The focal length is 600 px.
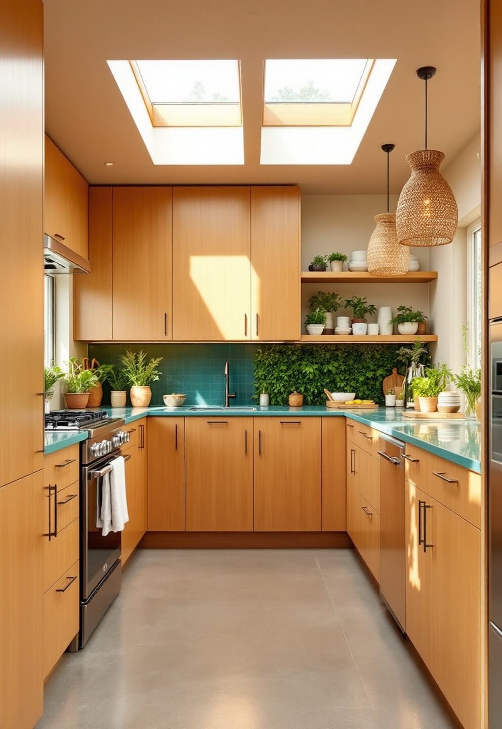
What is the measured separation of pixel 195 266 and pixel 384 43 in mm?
2194

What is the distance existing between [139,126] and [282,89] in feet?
3.02

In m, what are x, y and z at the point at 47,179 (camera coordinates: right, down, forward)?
(-1.19, -1.08, 3.51)

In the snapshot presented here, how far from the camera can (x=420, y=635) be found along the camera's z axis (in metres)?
2.30

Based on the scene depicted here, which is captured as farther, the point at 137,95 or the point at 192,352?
the point at 192,352

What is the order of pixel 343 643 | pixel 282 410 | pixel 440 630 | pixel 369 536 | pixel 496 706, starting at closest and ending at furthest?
pixel 496 706, pixel 440 630, pixel 343 643, pixel 369 536, pixel 282 410

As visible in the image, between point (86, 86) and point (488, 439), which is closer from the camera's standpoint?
point (488, 439)

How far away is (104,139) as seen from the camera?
143 inches

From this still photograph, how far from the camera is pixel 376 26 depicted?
2.51m

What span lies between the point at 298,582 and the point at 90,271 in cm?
261

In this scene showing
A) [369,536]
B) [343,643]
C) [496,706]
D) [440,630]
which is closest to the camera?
[496,706]

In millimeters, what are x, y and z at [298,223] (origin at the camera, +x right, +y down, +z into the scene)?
(357, -1055, 4469)

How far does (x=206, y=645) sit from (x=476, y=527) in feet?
4.71

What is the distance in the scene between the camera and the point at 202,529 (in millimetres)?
4141

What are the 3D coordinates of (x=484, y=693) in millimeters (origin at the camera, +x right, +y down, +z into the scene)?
(638, 899, 1637)

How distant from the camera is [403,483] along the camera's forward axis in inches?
102

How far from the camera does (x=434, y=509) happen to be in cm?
215

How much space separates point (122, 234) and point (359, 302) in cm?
190

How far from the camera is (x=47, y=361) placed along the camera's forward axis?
418 cm

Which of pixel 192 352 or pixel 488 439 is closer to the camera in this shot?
pixel 488 439

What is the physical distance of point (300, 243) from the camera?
4660 mm

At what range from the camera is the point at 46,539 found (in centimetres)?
217

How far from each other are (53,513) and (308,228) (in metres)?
3.32
